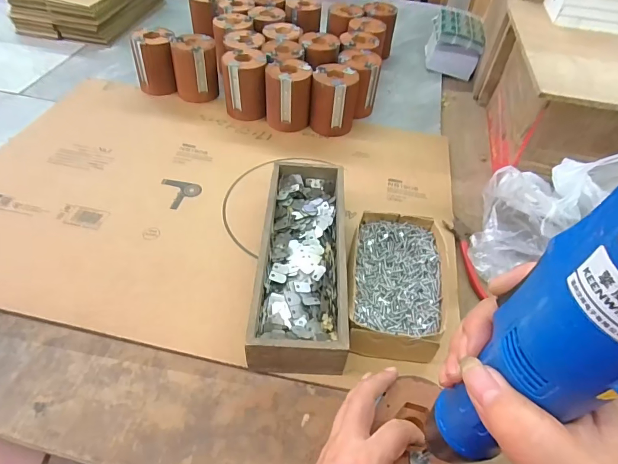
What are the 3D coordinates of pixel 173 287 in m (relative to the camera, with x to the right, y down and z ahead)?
(-0.166, 0.068, 0.482)

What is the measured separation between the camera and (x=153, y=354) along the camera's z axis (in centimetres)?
43.7

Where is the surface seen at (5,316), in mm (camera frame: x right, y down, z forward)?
(-355, 99, 460)

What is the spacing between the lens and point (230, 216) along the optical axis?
56.3cm

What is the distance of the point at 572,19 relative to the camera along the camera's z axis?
59.7 centimetres

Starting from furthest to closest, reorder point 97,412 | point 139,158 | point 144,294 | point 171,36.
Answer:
point 171,36
point 139,158
point 144,294
point 97,412

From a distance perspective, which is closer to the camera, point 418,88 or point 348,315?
point 348,315

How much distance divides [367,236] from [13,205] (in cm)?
49.1

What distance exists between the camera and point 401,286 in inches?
18.70

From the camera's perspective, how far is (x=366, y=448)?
0.873 feet

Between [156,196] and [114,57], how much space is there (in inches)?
18.10

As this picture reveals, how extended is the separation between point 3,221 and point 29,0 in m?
0.595

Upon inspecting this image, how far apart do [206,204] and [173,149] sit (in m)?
0.146

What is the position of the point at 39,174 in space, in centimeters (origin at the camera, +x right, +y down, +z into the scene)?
(-40.8, -8.7, 59.5)

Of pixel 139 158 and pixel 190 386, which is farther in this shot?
pixel 139 158

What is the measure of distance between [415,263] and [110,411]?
1.224 ft

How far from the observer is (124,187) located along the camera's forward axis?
23.21 inches

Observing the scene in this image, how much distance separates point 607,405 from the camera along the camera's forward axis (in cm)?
14.8

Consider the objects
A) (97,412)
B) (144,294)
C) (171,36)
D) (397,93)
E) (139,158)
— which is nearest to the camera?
(97,412)

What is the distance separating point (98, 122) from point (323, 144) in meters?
0.399

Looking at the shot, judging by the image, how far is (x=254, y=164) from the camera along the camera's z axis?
640 mm

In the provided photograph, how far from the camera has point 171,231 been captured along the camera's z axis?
540 mm
